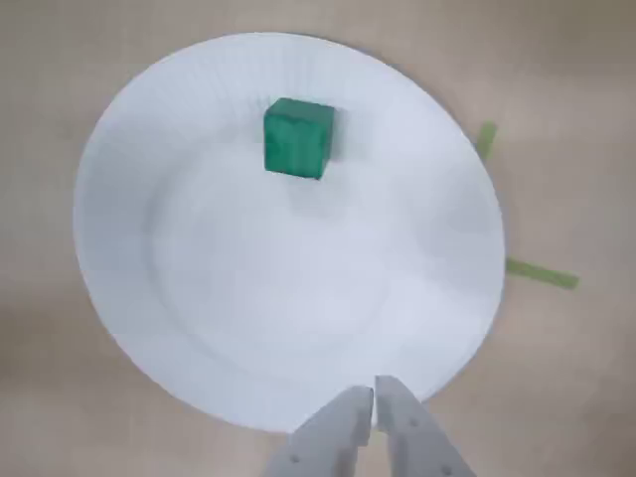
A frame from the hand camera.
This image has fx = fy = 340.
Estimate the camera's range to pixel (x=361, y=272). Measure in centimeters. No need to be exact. about 15 cm
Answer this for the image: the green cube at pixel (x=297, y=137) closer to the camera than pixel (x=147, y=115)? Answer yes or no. yes
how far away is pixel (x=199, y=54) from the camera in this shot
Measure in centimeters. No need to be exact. about 12 cm
